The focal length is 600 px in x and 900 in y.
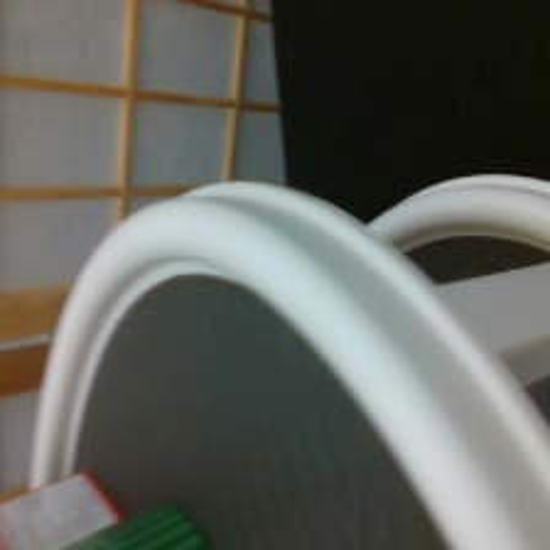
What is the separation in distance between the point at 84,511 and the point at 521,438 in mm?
184

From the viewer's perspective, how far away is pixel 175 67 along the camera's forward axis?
60.5 centimetres

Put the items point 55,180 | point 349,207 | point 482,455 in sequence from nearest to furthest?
point 482,455, point 349,207, point 55,180

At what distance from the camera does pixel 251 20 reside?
0.64m

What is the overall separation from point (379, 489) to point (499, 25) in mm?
213

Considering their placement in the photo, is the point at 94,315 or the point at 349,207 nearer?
the point at 94,315

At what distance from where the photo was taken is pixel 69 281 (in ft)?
1.94

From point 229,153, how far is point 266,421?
1.699 ft

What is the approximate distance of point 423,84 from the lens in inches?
13.18

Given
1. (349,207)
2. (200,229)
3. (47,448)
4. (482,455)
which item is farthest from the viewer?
(349,207)

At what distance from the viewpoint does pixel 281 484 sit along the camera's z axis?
16.7 centimetres

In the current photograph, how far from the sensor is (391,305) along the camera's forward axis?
0.456ft

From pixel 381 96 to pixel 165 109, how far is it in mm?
312

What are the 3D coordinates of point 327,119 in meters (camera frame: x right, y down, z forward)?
(0.028, -0.067, 0.388)

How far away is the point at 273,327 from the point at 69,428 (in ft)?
0.47

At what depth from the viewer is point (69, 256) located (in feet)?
1.92

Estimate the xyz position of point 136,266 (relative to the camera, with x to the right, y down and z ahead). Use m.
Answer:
(-0.052, -0.002, 0.211)

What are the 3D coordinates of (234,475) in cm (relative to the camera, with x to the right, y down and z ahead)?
(-1.5, 4.0, 18.4)

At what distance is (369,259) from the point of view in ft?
0.48

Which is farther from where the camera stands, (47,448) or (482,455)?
(47,448)

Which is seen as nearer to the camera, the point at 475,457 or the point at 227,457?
the point at 475,457

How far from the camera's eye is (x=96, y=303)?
0.23 m

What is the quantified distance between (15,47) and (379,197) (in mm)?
332
